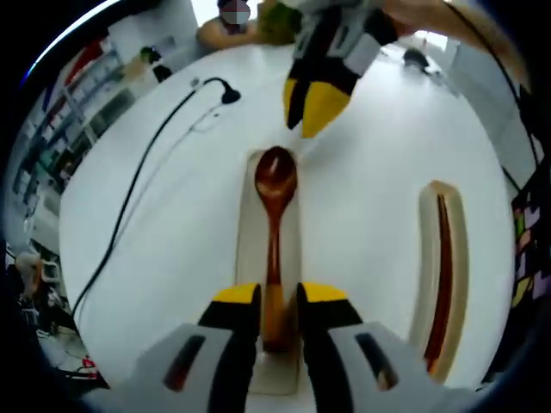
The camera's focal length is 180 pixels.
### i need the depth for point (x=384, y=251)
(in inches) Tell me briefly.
Along the camera's viewing axis, point (x=384, y=251) is 5.2 inches out.

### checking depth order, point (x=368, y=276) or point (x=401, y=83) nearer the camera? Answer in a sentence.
Out of point (x=368, y=276) and point (x=401, y=83), closest to the camera is point (x=368, y=276).

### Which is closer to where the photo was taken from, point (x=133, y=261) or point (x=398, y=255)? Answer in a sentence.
In this photo, of point (x=133, y=261) and point (x=398, y=255), the one closer to the camera is point (x=398, y=255).

